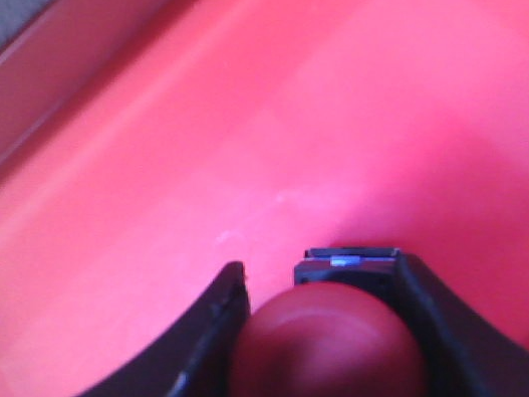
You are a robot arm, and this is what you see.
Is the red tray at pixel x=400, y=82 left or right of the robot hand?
right

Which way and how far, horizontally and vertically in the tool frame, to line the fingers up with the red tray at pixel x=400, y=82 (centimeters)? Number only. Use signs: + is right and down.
[2.8, -3.3]

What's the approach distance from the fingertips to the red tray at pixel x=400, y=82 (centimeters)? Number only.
8.9

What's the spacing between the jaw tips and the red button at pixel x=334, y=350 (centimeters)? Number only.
3.1

